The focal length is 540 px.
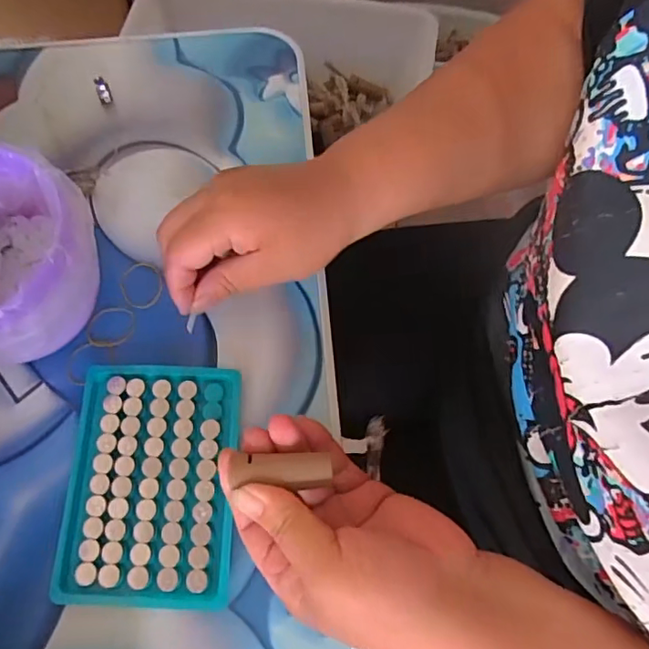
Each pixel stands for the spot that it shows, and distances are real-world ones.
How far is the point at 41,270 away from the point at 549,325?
9.26 inches

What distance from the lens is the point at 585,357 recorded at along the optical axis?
221mm

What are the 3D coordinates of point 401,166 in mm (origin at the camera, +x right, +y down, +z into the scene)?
(42, -88, 309)

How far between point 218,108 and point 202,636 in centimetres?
36.5

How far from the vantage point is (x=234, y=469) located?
0.828ft

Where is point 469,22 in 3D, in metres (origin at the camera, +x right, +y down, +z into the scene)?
(0.255, -0.541, 1.011)

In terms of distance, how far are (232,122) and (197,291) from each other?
170 millimetres

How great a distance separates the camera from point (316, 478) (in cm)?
25.4

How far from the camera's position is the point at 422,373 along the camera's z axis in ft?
1.406

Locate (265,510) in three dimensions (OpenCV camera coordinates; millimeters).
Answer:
(-28, 86, 243)

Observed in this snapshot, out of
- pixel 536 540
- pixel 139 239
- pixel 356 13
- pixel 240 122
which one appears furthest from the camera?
pixel 356 13

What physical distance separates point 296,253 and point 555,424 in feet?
0.505

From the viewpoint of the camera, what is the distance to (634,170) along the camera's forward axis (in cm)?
21.3

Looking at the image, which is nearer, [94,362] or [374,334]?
[94,362]

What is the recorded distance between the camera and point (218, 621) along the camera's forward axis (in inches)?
10.93

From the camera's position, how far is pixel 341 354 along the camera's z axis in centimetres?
43.0

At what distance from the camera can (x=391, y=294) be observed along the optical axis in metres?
0.438

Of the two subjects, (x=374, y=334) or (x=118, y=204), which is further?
(x=374, y=334)

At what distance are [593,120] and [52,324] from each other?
26.6 cm

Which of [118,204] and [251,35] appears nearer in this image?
[118,204]

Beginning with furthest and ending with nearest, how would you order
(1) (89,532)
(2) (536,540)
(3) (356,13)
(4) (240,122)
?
(3) (356,13), (4) (240,122), (2) (536,540), (1) (89,532)

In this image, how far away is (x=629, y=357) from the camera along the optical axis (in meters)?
0.213

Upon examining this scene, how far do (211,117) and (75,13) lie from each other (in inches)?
19.07
